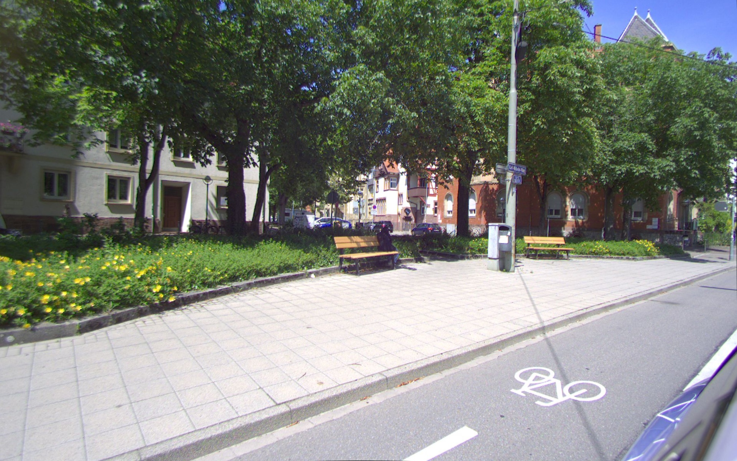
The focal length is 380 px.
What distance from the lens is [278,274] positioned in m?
7.48

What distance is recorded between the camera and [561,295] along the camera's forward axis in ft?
25.0

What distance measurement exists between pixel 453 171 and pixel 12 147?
2126 cm

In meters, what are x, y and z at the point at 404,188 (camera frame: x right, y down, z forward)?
(6.29, -5.58, 58.83)

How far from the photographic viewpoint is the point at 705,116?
1689 centimetres

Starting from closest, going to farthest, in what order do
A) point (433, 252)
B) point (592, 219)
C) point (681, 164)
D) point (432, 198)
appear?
point (433, 252) < point (681, 164) < point (592, 219) < point (432, 198)

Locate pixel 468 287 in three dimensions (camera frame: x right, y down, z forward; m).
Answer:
(2.13, 1.21, 7.76)

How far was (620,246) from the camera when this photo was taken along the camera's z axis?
1663cm

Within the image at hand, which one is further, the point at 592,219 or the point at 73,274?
the point at 592,219

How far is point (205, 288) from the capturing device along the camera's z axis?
19.3ft

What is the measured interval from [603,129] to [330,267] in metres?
18.0

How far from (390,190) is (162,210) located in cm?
3933

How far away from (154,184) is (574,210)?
115 feet

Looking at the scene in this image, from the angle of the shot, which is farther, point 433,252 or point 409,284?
point 433,252

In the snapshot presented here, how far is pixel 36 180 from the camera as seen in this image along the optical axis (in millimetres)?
20019

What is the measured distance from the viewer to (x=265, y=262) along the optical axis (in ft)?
24.4

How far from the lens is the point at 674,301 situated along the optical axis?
311 inches

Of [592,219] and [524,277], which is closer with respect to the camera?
[524,277]

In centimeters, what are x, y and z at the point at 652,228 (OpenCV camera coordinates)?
(2523, 17, 3327)

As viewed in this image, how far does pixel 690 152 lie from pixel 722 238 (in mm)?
20348

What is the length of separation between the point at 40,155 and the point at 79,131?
4287 mm

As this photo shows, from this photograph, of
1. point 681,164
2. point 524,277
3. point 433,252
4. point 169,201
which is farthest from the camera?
point 169,201

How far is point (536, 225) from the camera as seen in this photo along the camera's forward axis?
35.8 metres
